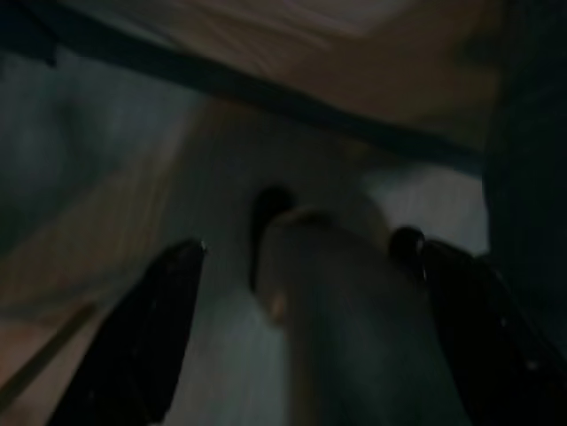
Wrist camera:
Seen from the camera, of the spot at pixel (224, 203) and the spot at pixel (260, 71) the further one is the spot at pixel (224, 203).
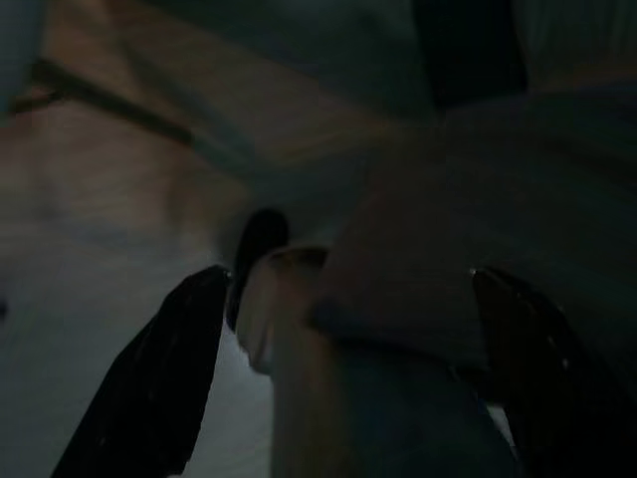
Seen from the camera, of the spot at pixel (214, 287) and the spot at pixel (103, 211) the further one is the spot at pixel (103, 211).
